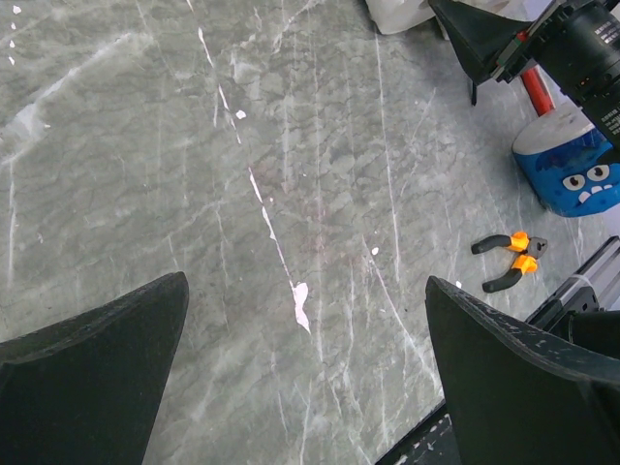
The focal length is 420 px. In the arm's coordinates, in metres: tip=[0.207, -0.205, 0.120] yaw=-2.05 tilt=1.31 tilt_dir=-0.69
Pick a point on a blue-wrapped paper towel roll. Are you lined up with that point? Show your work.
Blue-wrapped paper towel roll: pixel (560, 144)
Going straight down, the gripper lands at: (188, 319)
Offset right in the image ≈ 0.359 m
Offset up in the image ≈ 0.214 m
Image right, in the arm's axes = (cos(yaw), sin(yaw)) = (cos(-2.05), sin(-2.05)) = (-0.461, -0.887)
Image up, in the arm's axes = (-sin(yaw), cos(yaw)) = (0.887, -0.461)
Move = offset right × image right + offset up × image up = 0.359 × (-0.461, -0.887) + 0.214 × (0.887, -0.461) = (0.024, -0.417) m
New position = tip + move = (0.207, -0.205) + (0.024, -0.417) = (0.231, -0.622) m
Distance to move = √(0.024² + (-0.417)²) = 0.418 m
Lined up (within 0.02 m)? 0.418 ≥ 0.02, so no
